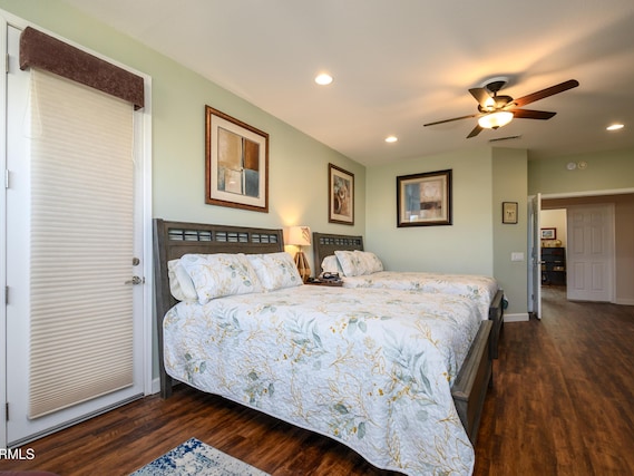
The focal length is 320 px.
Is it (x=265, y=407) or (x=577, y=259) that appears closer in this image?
(x=265, y=407)

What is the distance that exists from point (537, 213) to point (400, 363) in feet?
16.7

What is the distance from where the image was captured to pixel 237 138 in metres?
3.27

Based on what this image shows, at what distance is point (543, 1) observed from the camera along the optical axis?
205 cm

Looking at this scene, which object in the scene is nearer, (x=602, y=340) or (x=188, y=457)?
(x=188, y=457)

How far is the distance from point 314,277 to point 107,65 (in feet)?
10.3

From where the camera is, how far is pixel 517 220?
521cm

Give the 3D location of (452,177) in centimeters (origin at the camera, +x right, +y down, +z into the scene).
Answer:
(225, -100, 531)

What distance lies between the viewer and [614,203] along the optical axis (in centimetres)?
656

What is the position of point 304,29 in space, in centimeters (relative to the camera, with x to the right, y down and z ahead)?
(-9, -152, 230)

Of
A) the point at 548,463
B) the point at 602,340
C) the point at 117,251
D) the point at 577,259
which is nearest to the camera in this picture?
the point at 548,463

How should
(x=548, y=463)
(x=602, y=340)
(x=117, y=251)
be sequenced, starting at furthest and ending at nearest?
1. (x=602, y=340)
2. (x=117, y=251)
3. (x=548, y=463)

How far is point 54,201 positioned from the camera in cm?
196

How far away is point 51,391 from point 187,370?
0.79 metres

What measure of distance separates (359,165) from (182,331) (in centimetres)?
447

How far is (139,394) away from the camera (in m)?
2.40

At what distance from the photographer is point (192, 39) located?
2.42 metres

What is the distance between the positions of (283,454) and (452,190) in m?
4.75

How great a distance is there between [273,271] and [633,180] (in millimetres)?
6111

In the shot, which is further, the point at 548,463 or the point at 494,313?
the point at 494,313

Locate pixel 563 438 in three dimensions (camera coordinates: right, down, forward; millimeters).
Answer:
(1495, 1219, 1954)

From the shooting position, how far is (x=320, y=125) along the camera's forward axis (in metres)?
4.07

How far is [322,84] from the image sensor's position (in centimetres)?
306
